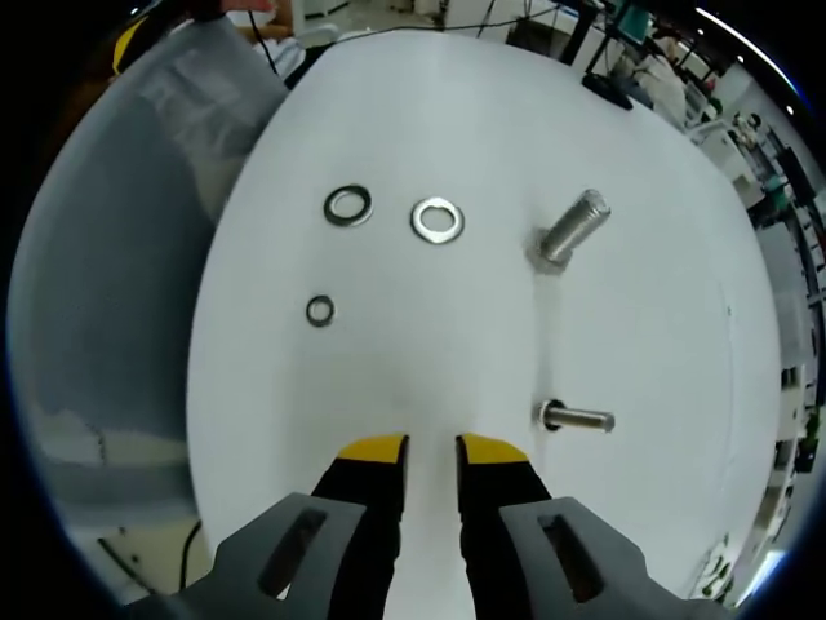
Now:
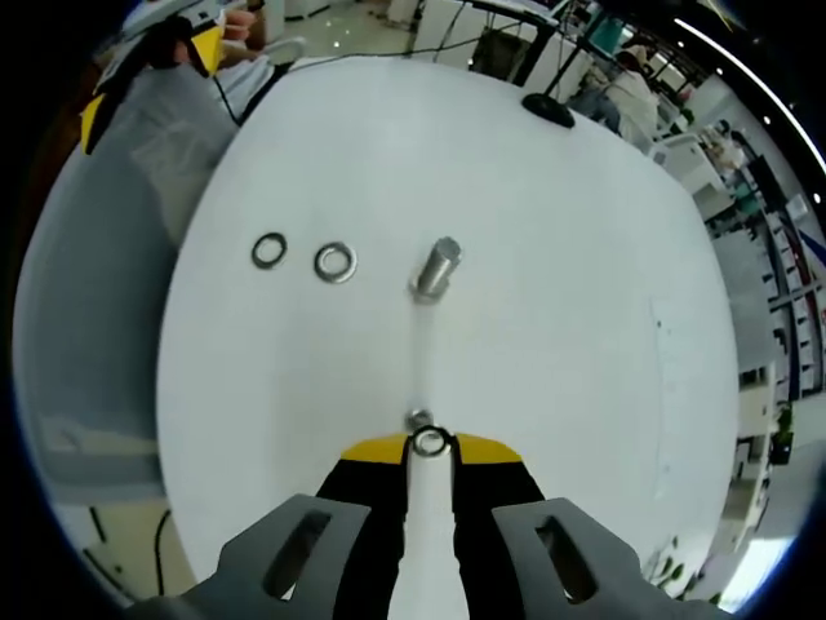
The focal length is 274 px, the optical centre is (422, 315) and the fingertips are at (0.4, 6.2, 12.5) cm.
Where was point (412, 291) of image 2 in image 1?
[533, 256]
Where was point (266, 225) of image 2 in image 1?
[340, 178]
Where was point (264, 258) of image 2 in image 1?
[341, 213]
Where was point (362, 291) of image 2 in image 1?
[472, 254]
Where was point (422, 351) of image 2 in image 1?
[548, 329]
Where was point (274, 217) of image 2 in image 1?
[349, 170]
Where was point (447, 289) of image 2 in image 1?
[570, 256]
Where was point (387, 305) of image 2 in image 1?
[504, 273]
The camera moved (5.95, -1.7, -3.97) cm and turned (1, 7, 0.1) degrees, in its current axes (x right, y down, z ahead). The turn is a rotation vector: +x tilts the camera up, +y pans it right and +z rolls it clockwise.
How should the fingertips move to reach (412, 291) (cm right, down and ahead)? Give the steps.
Same point in image 1: (533, 256)
Lens distortion: small
Corrected for the turn = (533, 256) rotated by (-1, -7, -0.1) degrees = (495, 263)
Shift in x = 495 - 412 = 83 px
Pixels from centre = 495 - 422 = 73 px
Depth = (focal length * move right - pixels from centre * move ahead) / shift = (274 * 5.95 - 73 * (-3.97)) / 83 = (1630.3 - (-289.81)) / 83 = 1920.11 / 83 = 23.1 cm
Right of the camera = (x - centre x) * depth / focal length = (412 - 422) * 23.1 / 274 = -0.8 cm
Down from the camera = (y - centre y) * depth / focal length = (291 - 315) * 23.1 / 274 = -2.0 cm
Offset = (right, down, depth) - fingertips = (-0.8, -2.0, 23.1) - (0.4, 6.2, 12.5) = (-1.2, -8.2, 10.6) cm
Between the fingers? no
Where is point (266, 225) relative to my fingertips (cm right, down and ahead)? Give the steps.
Same point in image 1: (340, 178)
Lens distortion: noticeable, but triangulation still works here
Corrected for the turn = (340, 178) rotated by (-1, -7, -0.1) degrees = (303, 178)
Shift in y = 178 - 225 = -47 px
Pixels from centre = 178 - 315 = -137 px
Depth = (focal length * move down - pixels from centre * move ahead) / shift = (274 * (-1.7) - (-137) * (-3.97)) / (-47) = (-465.8 - 543.89) / (-47) = -1009.69 / (-47) = 21.5 cm
Right of the camera: about -14.5 cm
Down from the camera: about -8.4 cm
Offset = (right, down, depth) - fingertips = (-14.5, -8.4, 21.5) - (0.4, 6.2, 12.5) = (-14.9, -14.6, 9.0) cm
Between the fingers? no
